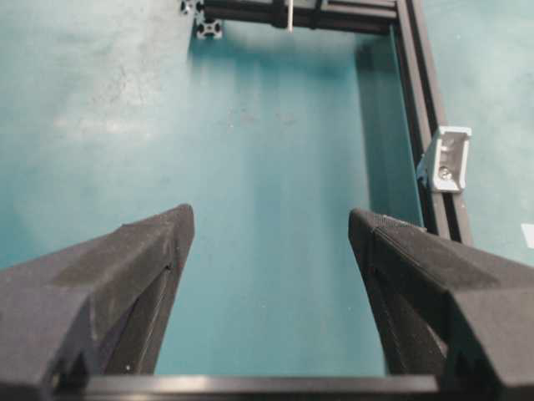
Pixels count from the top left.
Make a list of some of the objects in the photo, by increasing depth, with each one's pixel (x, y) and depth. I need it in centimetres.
1. black aluminum profile frame: [445, 215], 30.3 cm
2. silver metal corner bracket: [442, 167], 31.8 cm
3. white paper: [528, 229], 34.3 cm

